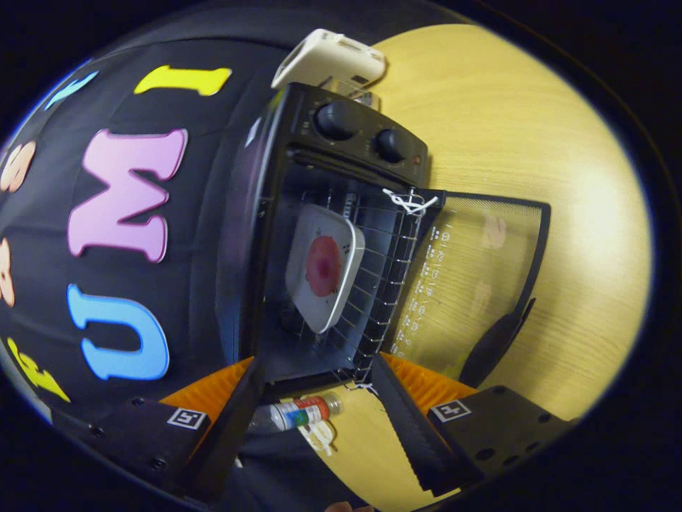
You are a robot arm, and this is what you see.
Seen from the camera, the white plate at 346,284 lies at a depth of 24.9 centimeters.
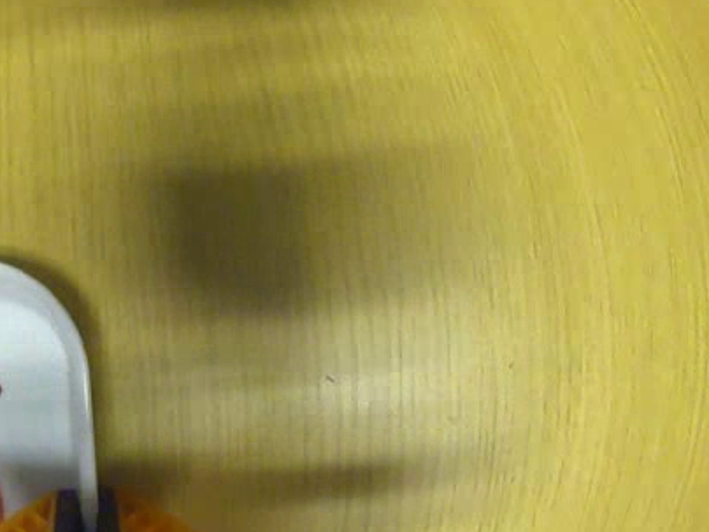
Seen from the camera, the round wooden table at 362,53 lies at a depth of 16.1 centimeters.
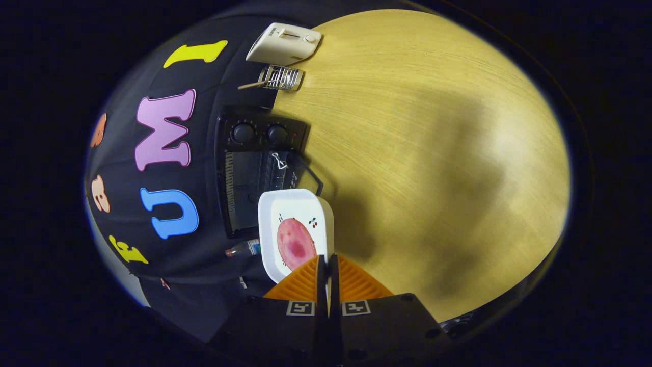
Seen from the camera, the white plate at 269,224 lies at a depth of 24.6 centimeters.
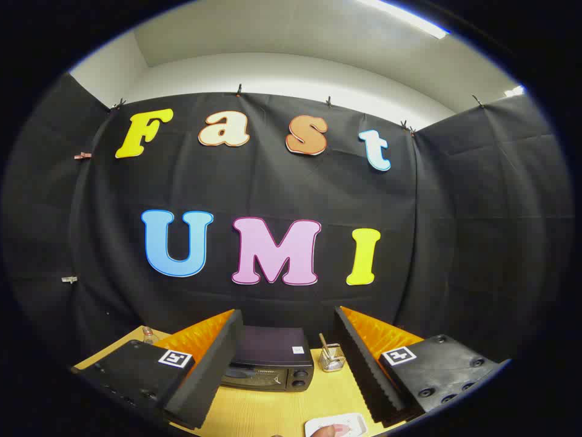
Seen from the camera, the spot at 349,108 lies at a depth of 95.4 centimeters.
